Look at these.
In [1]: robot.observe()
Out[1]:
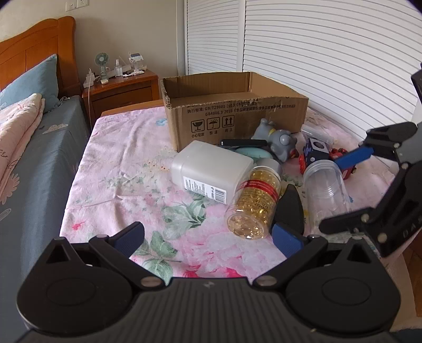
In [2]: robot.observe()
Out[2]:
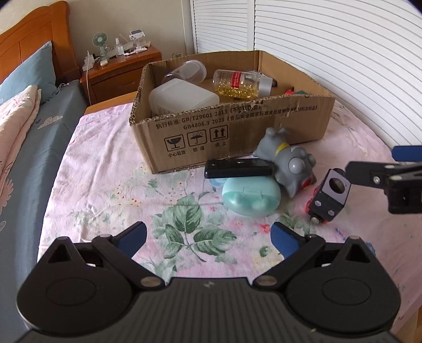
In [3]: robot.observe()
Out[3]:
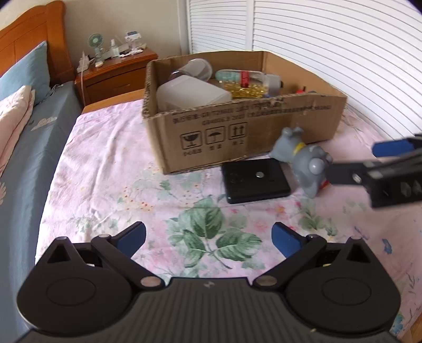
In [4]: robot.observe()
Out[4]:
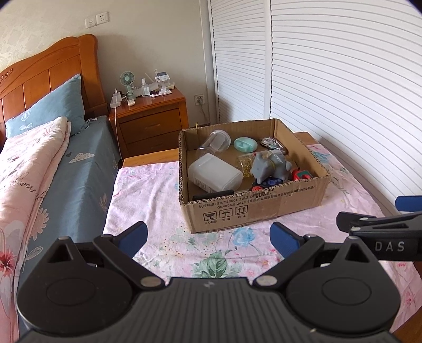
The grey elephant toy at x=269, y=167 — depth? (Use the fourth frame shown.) 307 millimeters
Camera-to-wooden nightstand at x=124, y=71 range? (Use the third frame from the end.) 881 millimeters
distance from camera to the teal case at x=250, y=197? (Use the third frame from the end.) 182 millimeters
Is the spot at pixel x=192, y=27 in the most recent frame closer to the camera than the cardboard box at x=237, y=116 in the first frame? Nope
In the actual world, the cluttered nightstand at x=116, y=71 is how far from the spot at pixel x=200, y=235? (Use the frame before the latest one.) 1021 millimeters
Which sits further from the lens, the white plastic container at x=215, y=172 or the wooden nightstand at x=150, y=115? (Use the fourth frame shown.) The wooden nightstand
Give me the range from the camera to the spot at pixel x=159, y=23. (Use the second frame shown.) 1046 millimeters
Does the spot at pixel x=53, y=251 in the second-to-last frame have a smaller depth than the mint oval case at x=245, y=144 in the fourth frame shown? Yep
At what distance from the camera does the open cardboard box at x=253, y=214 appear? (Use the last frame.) 305 millimeters
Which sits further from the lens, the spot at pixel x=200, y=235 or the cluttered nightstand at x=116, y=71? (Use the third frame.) The cluttered nightstand at x=116, y=71
